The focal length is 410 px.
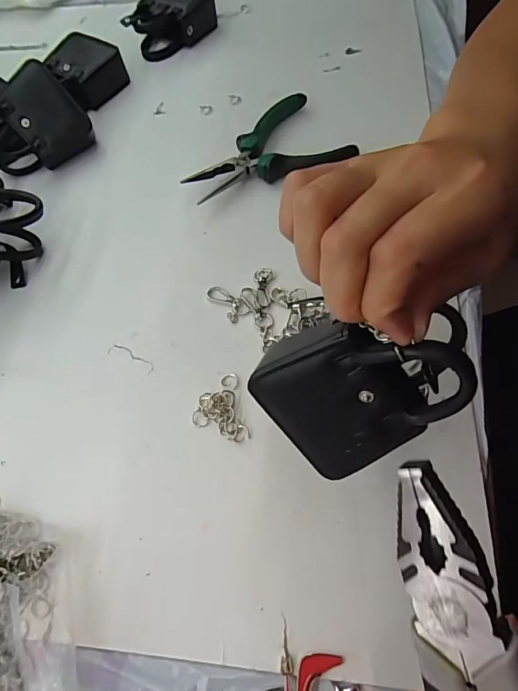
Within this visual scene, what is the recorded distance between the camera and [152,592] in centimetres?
24.7

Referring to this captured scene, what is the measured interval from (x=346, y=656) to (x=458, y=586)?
0.125m

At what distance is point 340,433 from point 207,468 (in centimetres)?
11.1

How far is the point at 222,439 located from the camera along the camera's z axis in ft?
0.931

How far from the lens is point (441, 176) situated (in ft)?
0.496

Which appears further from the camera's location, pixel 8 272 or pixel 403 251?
pixel 8 272

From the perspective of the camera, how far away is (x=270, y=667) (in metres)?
0.225

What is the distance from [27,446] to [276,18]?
0.545 m

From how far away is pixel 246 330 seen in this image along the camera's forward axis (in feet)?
1.051

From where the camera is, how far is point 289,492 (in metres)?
0.267

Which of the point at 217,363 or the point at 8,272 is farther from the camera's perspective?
the point at 8,272

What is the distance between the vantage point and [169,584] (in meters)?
0.249

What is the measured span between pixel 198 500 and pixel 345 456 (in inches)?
4.37

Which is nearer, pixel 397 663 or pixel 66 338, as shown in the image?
pixel 397 663

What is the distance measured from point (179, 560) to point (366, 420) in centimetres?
15.3

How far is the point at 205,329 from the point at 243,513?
140 millimetres

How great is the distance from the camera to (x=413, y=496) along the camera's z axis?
5.85 inches

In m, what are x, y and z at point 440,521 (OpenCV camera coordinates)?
(0.064, 0.062, 0.144)

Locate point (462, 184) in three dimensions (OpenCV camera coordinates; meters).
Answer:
(0.072, -0.057, 0.148)

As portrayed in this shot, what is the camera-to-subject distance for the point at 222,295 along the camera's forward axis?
0.334 meters

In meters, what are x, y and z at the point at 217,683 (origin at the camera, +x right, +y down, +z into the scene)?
(-0.024, 0.190, 0.225)

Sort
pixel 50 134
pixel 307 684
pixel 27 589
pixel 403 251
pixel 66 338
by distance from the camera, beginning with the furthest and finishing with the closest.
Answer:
1. pixel 50 134
2. pixel 66 338
3. pixel 27 589
4. pixel 307 684
5. pixel 403 251

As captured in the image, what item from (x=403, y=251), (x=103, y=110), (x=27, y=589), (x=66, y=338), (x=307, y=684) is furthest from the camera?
(x=103, y=110)
